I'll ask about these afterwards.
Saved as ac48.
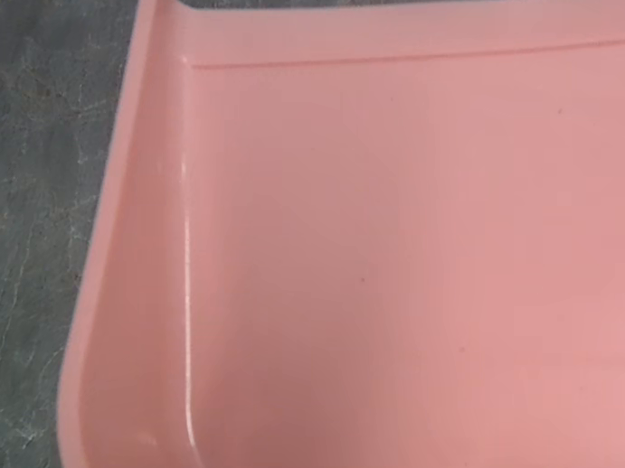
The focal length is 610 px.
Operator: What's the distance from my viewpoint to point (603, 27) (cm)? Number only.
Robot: 15.0
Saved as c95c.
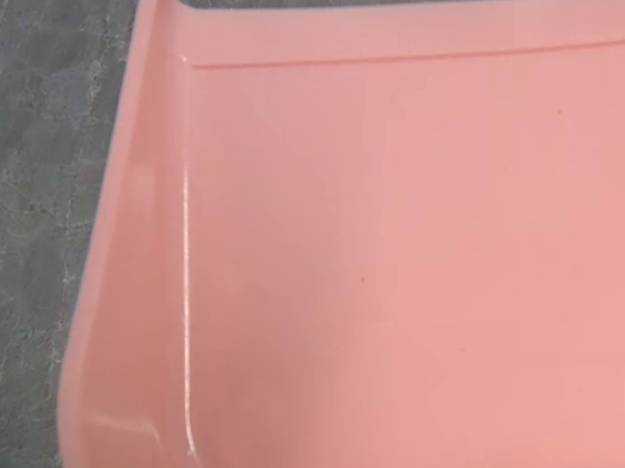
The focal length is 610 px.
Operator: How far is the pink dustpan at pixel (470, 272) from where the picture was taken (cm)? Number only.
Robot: 13.8
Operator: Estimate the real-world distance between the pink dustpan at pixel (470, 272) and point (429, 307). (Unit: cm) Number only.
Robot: 1.2
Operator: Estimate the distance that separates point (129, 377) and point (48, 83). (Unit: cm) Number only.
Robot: 21.7
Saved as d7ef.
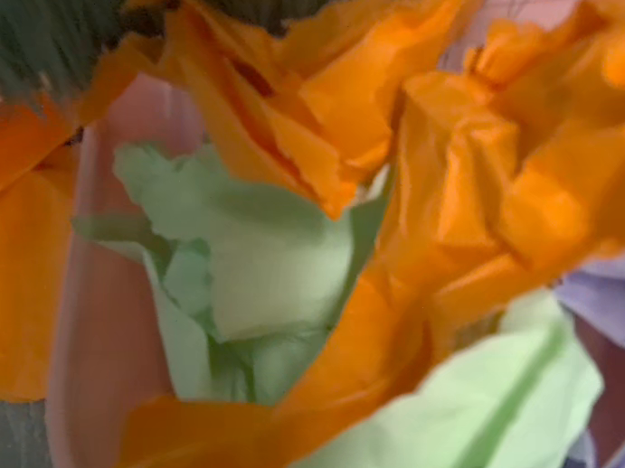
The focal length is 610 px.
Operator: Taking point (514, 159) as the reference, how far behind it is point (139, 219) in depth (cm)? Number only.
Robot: 4.6
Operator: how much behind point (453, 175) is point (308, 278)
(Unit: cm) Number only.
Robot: 2.0
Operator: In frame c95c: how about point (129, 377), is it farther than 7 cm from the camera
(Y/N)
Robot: Y.
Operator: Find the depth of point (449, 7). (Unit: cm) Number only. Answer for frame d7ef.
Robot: 9.3
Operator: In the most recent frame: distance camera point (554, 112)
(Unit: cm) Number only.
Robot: 7.1
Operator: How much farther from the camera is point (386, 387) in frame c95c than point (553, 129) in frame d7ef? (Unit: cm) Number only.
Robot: 6.3
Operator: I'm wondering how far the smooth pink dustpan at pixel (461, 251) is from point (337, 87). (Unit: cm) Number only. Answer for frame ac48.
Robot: 5.3
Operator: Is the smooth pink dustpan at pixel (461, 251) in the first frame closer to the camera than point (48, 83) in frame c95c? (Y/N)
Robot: Y.
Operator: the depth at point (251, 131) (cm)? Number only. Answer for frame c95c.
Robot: 16.6
